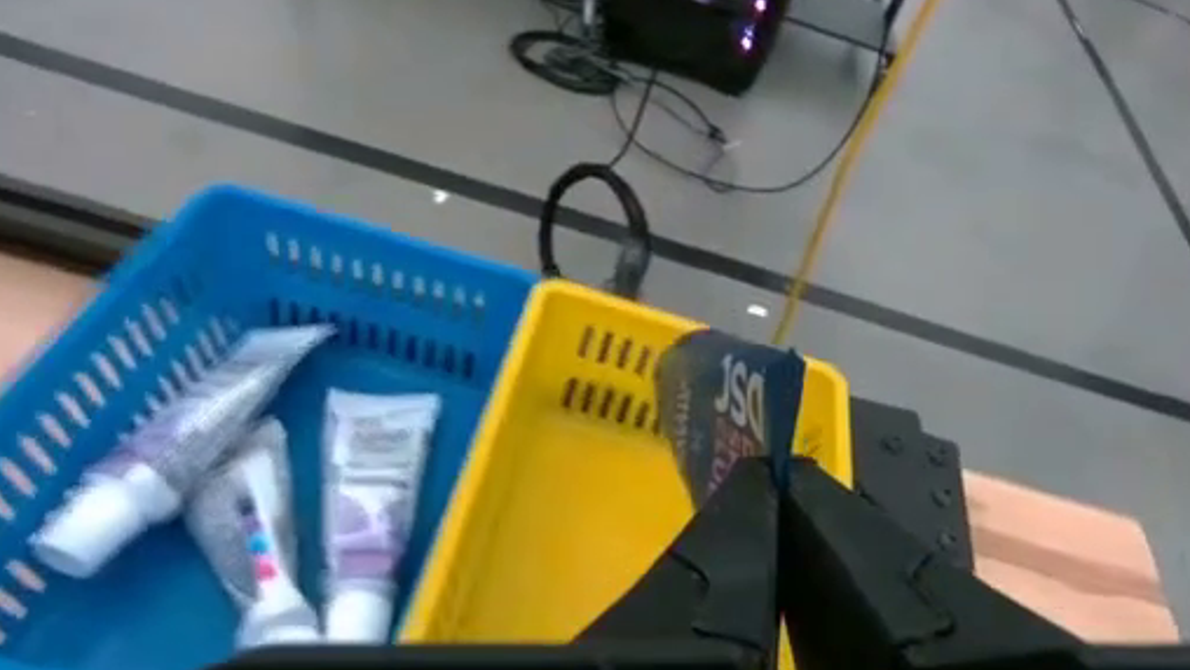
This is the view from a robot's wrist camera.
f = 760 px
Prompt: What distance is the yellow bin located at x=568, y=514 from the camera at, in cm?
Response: Close to 27.2 centimeters.

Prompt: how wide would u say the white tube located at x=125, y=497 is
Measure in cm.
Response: About 2.3 centimeters, judging by the image.

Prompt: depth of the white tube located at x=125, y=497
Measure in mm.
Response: It's roughly 200 millimeters from the lens.

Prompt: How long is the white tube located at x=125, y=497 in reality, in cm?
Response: Roughly 11.1 centimeters at its longest.

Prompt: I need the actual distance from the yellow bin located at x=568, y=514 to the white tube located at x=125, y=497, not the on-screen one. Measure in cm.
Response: About 13.0 centimeters, straight-line.

